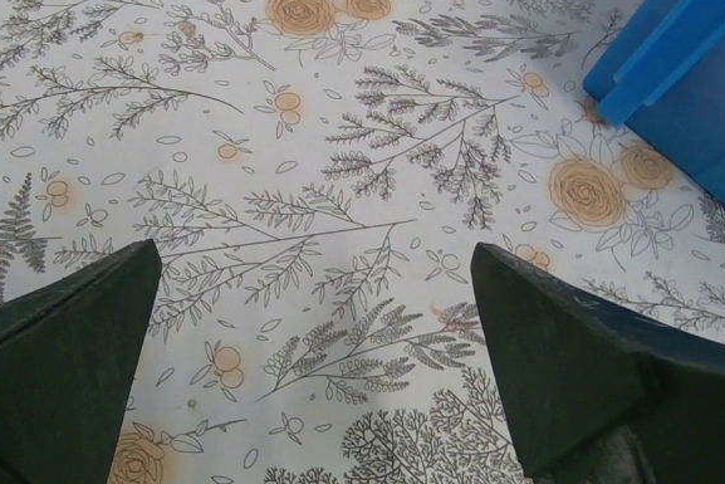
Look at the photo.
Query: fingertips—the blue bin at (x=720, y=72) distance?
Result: Around 0.211 meters.
